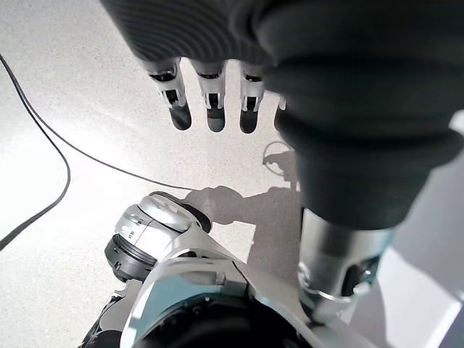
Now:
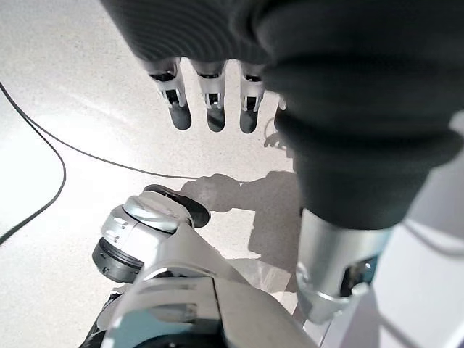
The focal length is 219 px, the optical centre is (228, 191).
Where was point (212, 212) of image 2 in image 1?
[213, 223]
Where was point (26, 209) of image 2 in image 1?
[30, 210]
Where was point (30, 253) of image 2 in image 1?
[29, 254]
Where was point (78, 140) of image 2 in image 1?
[89, 145]
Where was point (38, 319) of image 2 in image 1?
[30, 324]
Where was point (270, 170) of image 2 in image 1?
[271, 185]
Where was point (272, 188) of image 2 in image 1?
[274, 201]
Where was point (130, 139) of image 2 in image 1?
[139, 147]
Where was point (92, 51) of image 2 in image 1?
[110, 64]
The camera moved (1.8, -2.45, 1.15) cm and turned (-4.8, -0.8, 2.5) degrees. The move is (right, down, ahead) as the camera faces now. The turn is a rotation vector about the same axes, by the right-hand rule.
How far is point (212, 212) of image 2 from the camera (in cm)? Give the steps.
Match in image 1: (213, 223)
Lens distortion: small
With the camera's turn undone = (213, 223) rotated by (4.8, 0.8, -2.5) degrees = (217, 205)
Parallax in y = 205 - 212 = -7 px, too small to triangulate
Estimated depth ≈ 66.6 cm
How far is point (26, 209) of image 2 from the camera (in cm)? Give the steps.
Match in image 1: (30, 210)
Lens distortion: small
With the camera's turn undone = (30, 210) rotated by (4.8, 0.8, -2.5) degrees = (37, 200)
Parallax in x = 37 - 26 = 11 px
Pixels from centre = 37 - 228 = -191 px
Depth = (focal length * move right - pixels from centre * move ahead) / parallax = (219 * 1.8 - (-191) * 1.15) / 11 = (394.2 - (-219.65)) / 11 = 613.85 / 11 = 55.8 cm
